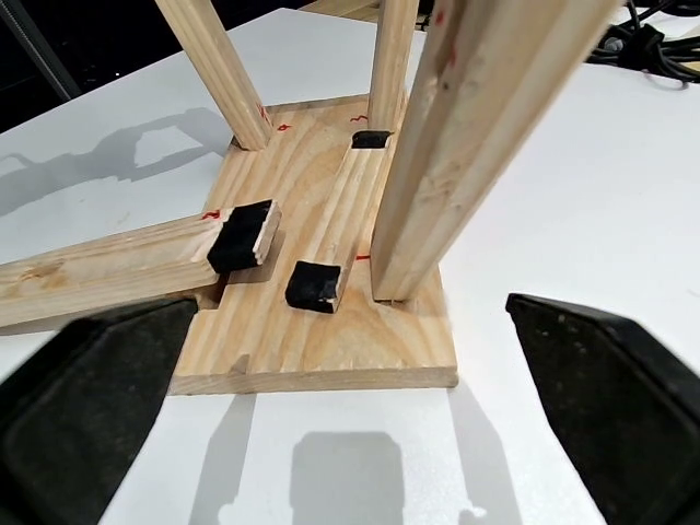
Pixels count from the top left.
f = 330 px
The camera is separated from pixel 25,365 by 6 cm.
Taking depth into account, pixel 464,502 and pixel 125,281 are 17 cm apart.
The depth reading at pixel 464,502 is 13 cm.
